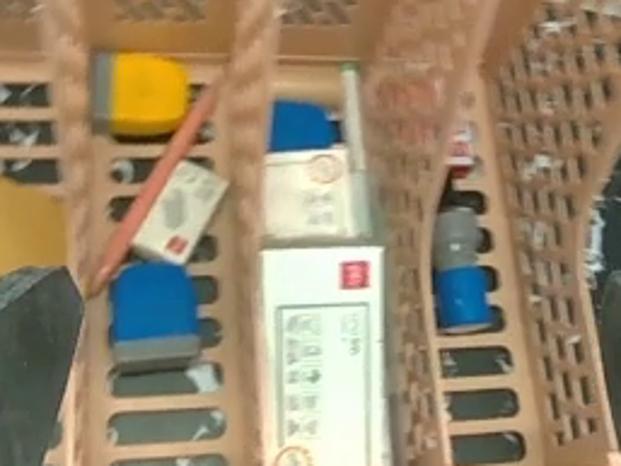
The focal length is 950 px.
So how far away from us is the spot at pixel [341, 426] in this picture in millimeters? 436 millimetres
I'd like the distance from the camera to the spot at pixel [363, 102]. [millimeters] 561 millimetres
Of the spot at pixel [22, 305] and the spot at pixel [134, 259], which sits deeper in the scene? the spot at pixel [134, 259]
